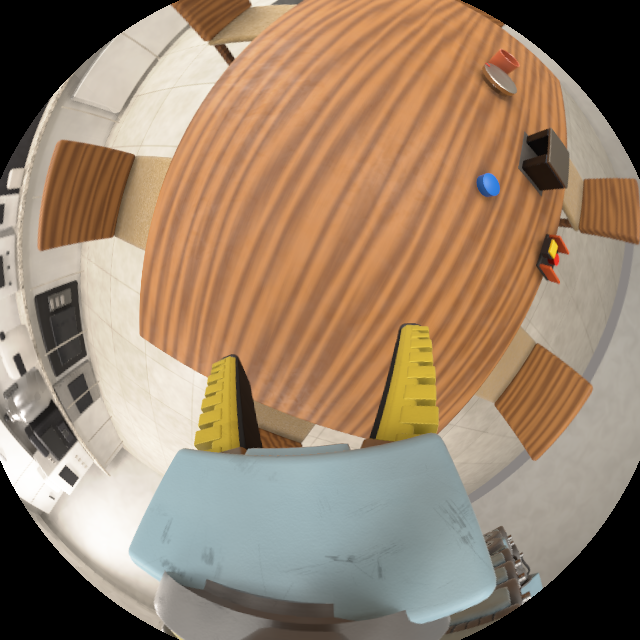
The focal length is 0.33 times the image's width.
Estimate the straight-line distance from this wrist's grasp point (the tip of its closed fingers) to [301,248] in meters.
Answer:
0.32

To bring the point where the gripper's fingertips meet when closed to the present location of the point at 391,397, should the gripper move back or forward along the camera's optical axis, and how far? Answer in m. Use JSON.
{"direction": "back", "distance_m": 0.066}

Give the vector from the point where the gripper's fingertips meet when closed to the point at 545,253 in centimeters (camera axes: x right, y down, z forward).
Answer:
(60.7, -20.5, 17.1)

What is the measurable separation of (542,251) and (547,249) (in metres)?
0.02

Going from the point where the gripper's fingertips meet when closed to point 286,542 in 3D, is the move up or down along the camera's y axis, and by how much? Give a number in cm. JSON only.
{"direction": "down", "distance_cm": 1.6}

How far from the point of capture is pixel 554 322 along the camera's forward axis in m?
1.14

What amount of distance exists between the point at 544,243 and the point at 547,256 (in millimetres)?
39

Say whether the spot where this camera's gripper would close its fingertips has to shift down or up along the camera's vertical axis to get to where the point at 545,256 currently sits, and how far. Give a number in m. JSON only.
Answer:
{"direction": "up", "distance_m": 0.200}

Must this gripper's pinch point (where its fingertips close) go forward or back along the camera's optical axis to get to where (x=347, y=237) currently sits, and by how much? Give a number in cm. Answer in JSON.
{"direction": "forward", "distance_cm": 25.9}

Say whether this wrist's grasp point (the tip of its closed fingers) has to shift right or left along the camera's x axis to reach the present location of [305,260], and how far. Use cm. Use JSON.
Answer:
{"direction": "left", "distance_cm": 2.9}

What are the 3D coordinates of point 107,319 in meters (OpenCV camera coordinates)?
(-2.262, -0.005, 1.424)

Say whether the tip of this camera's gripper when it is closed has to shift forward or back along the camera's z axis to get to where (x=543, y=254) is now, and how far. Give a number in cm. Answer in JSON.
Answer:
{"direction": "forward", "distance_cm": 18.1}

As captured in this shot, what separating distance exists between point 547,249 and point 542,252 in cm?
2.0

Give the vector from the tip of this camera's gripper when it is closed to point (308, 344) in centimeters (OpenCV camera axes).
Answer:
(-2.6, 3.1, 34.8)

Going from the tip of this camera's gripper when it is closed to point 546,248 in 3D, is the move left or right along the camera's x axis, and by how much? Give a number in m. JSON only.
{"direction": "right", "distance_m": 0.613}

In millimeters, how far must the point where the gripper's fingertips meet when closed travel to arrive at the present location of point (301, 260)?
320

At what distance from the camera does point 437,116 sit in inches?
10.50

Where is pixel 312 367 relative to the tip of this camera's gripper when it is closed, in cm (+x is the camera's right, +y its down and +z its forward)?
(-1.8, 9.1, 37.0)

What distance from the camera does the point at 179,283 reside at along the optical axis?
45.1 centimetres

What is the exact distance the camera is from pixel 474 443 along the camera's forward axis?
5.607 feet
